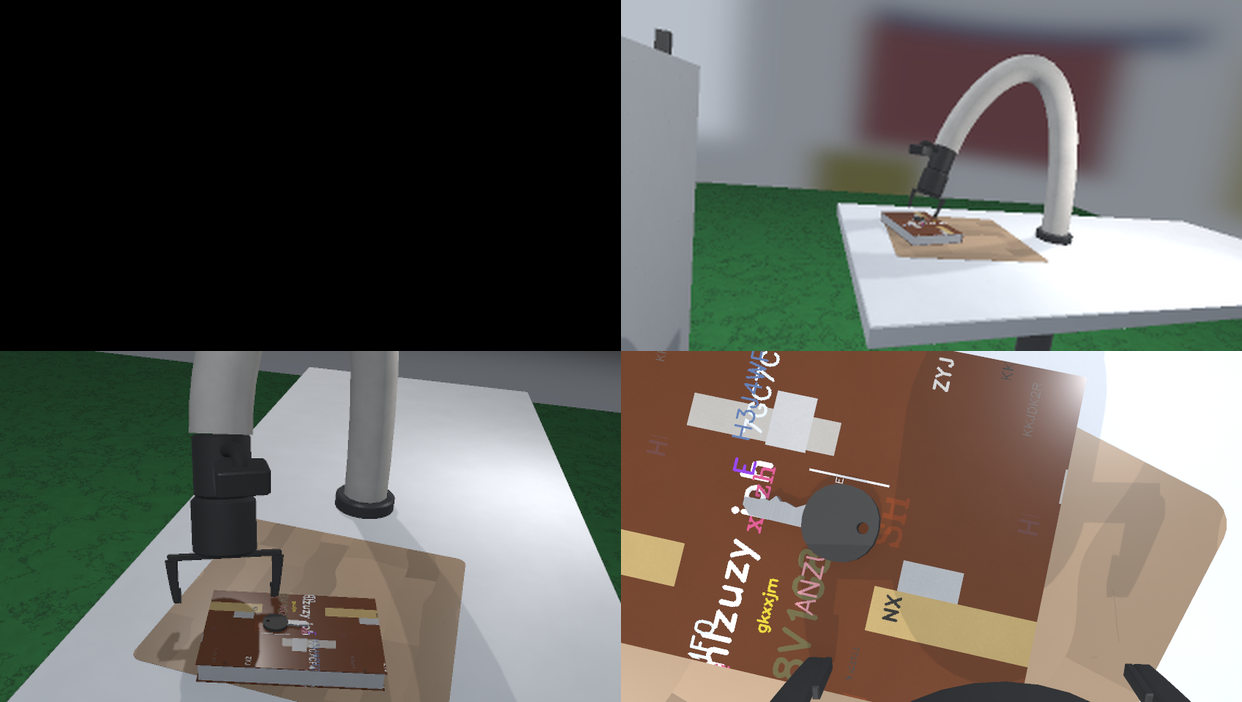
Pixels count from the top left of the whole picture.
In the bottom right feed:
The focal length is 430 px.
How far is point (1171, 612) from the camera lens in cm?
16.2

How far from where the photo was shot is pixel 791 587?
0.479ft

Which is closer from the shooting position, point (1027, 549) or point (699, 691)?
point (1027, 549)

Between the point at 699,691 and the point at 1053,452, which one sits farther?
the point at 699,691

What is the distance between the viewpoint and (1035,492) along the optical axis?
0.14 m

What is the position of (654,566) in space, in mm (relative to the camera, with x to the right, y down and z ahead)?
(-94, 14, 148)

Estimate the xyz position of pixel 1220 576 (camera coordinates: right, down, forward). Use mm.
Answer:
(109, 19, 163)

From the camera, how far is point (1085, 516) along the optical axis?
165 millimetres

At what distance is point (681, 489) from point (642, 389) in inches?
1.52

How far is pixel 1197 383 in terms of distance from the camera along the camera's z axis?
16.7cm

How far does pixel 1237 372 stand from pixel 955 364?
11.2 cm

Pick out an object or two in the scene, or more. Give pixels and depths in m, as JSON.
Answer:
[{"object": "book", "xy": [876, 432], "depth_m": 0.148}, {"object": "key", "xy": [827, 520], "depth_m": 0.143}]

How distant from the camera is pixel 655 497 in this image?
0.15m

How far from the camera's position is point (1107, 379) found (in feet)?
0.55

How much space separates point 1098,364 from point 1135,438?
1.28 inches

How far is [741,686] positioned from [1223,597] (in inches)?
7.30

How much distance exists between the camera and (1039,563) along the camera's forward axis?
0.472 ft
